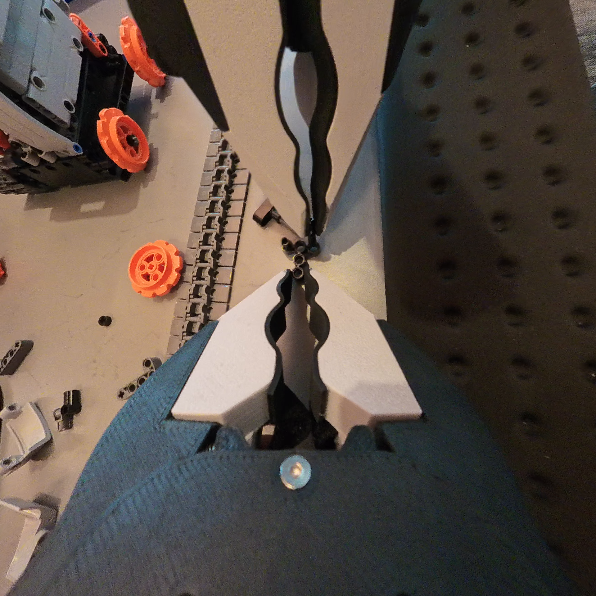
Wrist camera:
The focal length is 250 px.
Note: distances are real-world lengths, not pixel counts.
point (130, 272) ↔ point (504, 284) distance: 21.3 cm
viewer distance to point (11, 149): 17.7 cm
point (504, 284) depth value: 11.0 cm
farther target (point (91, 459), point (501, 84)): Point (501, 84)
point (130, 272)/point (169, 471) closer to camera: Point (169, 471)
distance from point (169, 471) to point (501, 84): 20.9 cm
